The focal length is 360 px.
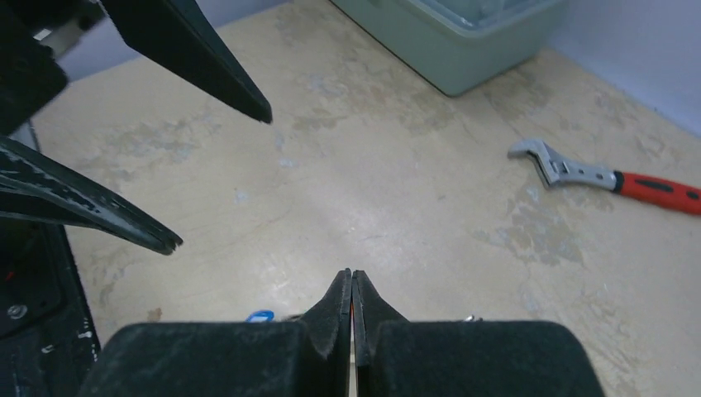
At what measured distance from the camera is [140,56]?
567 millimetres

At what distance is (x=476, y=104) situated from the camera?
497 millimetres

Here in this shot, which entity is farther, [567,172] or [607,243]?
[567,172]

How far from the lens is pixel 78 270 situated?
373 millimetres

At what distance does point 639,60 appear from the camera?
1.654 ft

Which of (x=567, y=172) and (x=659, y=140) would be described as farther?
(x=659, y=140)

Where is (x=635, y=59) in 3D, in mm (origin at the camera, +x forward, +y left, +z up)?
(507, -398, 205)

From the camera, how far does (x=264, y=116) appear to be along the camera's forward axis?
147mm

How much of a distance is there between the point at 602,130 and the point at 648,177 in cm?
9.1

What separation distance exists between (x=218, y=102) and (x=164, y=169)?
0.411 feet

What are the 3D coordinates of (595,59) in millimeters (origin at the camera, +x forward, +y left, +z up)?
(540, -363, 219)

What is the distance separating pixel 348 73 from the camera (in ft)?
1.756

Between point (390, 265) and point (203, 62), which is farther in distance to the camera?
point (390, 265)

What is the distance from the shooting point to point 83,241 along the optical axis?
15.37 inches

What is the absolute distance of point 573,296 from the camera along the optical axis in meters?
0.352

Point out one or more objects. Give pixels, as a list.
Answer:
- blue tag (259, 314)

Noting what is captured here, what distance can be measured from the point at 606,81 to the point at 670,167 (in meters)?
0.161

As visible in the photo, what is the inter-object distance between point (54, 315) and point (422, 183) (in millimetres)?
402
